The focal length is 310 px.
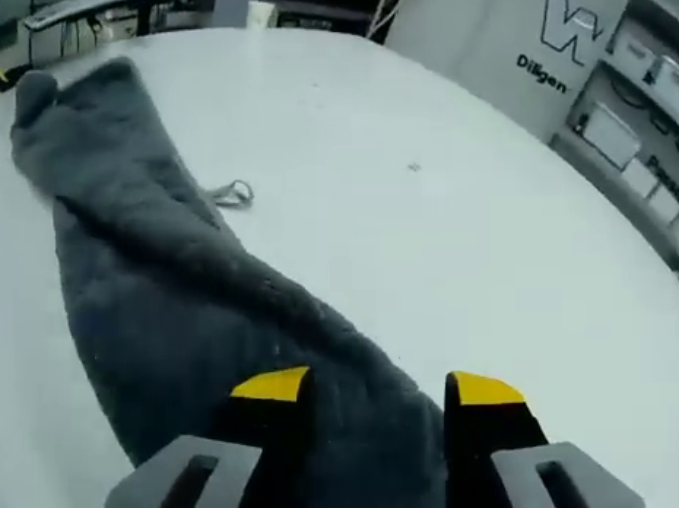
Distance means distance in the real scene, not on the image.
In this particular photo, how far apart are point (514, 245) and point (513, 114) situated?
90.93 inches

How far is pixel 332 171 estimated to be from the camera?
293 millimetres

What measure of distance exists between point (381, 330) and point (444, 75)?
2620 millimetres

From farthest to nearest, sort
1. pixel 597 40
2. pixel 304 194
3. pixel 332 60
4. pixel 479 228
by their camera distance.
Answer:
pixel 597 40
pixel 332 60
pixel 479 228
pixel 304 194

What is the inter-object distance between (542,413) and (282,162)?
311 mm

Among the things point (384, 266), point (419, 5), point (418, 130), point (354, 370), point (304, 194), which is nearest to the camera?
point (354, 370)

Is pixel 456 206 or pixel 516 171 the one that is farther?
pixel 516 171

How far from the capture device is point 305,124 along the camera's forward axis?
0.34 m

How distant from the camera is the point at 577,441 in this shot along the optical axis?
0.510ft

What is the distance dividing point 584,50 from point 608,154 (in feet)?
2.79

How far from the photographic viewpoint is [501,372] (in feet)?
0.62

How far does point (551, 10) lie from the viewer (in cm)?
133.0

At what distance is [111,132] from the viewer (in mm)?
238

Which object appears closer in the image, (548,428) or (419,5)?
(548,428)

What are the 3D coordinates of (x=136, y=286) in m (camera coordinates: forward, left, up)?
(0.155, 0.122, -0.022)

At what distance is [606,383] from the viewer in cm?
19.8

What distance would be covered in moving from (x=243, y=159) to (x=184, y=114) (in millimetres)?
119

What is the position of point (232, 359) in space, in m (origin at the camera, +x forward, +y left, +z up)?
(0.147, 0.056, -0.055)

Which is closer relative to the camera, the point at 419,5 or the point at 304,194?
the point at 304,194

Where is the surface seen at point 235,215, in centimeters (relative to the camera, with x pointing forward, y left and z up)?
(22.4, 7.9, 2.8)

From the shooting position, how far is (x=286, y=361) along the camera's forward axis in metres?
0.15

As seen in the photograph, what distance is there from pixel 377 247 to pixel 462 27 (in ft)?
8.40

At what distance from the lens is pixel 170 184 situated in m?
0.22
